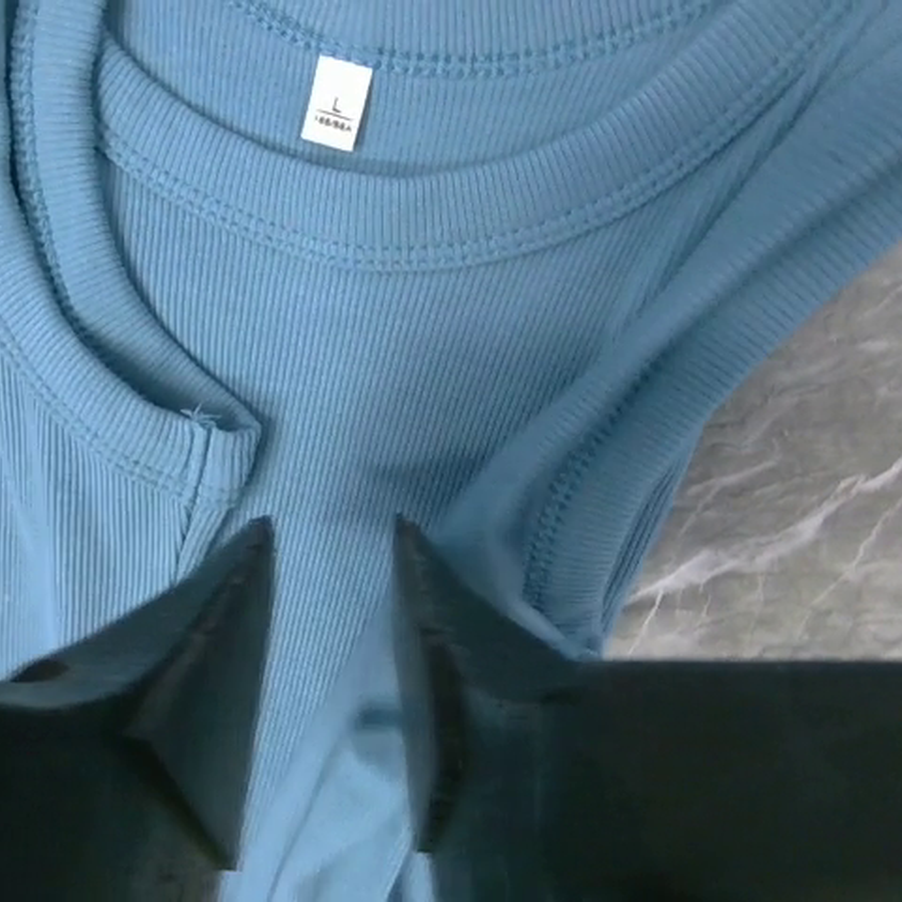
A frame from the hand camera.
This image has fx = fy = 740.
From the white label, is the ribbed cloth at (x=194, y=320) down or up in the frame? Format: JSON
=> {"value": "down"}
Can you confirm whether the ribbed cloth at (x=194, y=320) is to the right of the gripper? Format: JSON
=> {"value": false}
Imagine someone sliding the ribbed cloth at (x=194, y=320) over to the white label. Right or left, in the image? Format: JSON
=> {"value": "right"}
If the gripper moves 2 cm forward, will its fingertips overshoot the ribbed cloth at (x=194, y=320)? Format: JSON
=> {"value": false}
